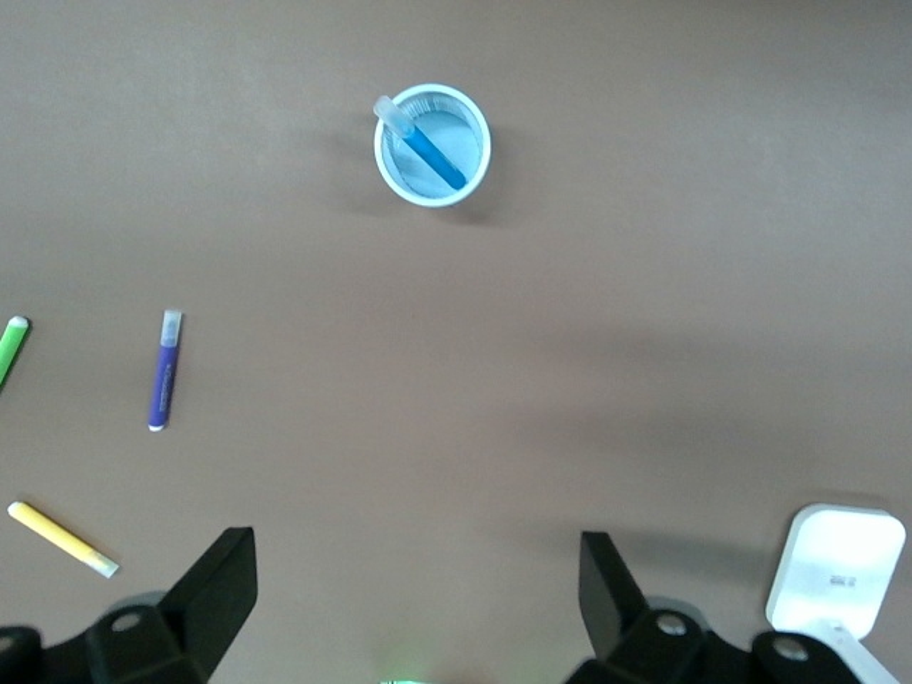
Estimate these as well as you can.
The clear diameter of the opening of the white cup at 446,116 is 8.2 cm.
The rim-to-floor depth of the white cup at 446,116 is 9.1 cm.
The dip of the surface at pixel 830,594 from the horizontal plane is 1 deg.
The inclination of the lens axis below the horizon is 76 deg.
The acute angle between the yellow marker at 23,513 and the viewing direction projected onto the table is 53 deg.
